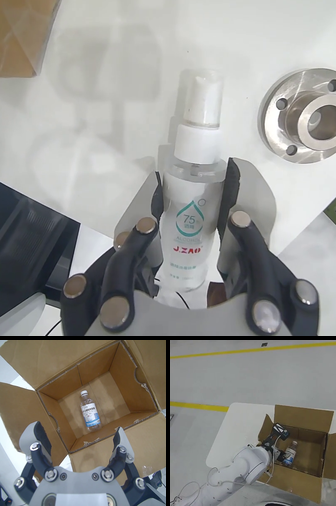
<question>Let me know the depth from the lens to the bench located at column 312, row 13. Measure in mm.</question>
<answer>99</answer>
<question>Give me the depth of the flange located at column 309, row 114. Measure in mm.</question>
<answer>96</answer>
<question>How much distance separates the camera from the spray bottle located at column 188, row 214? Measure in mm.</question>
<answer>113</answer>
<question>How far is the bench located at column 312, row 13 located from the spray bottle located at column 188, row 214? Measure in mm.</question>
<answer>133</answer>
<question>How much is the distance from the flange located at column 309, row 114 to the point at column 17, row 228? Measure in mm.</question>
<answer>765</answer>
